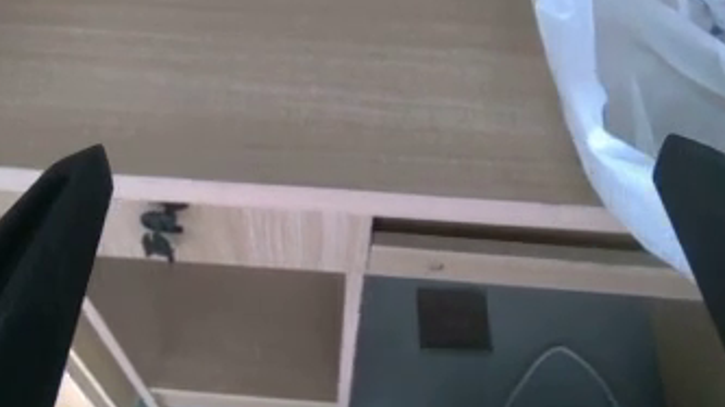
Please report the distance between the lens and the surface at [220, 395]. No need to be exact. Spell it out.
Ninety-eight centimetres
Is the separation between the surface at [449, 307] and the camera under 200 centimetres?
Yes
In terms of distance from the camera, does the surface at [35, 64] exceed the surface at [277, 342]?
No
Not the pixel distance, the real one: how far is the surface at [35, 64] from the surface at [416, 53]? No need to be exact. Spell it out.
Twenty-eight centimetres
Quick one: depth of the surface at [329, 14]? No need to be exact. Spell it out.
Fifty-five centimetres
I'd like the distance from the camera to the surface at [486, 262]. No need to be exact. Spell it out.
Fifty-seven centimetres
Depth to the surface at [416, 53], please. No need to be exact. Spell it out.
Fifty-four centimetres
